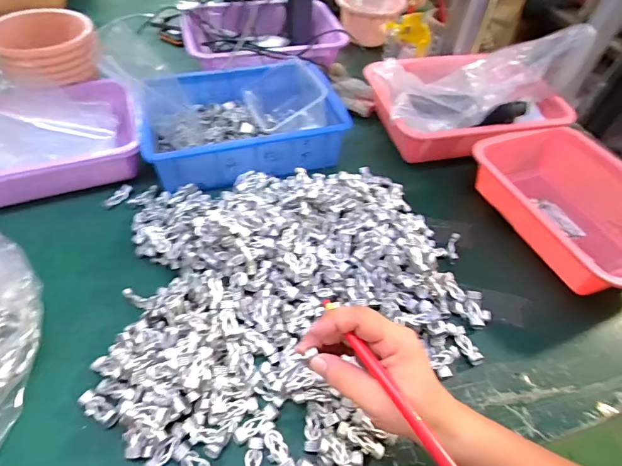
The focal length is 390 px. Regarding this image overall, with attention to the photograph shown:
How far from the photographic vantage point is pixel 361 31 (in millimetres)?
862

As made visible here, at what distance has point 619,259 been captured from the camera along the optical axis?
1.834 feet

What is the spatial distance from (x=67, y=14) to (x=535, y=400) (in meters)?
0.83

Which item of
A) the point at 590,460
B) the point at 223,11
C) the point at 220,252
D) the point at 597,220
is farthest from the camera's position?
the point at 590,460

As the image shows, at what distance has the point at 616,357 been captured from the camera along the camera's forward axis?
1.478 ft

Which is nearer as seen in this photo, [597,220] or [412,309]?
[412,309]

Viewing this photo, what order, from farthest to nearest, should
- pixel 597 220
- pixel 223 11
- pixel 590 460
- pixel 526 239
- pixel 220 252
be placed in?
pixel 590 460 > pixel 223 11 > pixel 597 220 > pixel 526 239 > pixel 220 252

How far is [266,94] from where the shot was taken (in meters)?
0.67

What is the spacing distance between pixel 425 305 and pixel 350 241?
4.50 inches

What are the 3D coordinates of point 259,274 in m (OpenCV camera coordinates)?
(-0.061, 0.049, 0.455)

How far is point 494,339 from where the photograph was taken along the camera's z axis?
1.457 feet

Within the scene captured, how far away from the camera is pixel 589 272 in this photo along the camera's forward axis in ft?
1.44

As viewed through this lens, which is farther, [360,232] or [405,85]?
[405,85]

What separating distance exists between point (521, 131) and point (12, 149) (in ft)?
2.36

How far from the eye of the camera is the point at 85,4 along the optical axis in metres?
1.01

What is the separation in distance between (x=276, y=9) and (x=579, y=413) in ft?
2.94

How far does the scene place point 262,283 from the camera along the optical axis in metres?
0.45

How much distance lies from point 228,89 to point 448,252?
447 millimetres

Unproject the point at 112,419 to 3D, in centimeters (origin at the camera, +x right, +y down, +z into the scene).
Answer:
(-18.7, 17.5, 36.2)

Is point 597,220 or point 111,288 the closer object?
point 111,288

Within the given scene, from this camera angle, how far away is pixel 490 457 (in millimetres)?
278

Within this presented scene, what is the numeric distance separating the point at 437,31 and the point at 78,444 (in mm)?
806

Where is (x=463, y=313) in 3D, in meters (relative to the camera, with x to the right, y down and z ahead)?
(0.181, 0.097, 0.460)
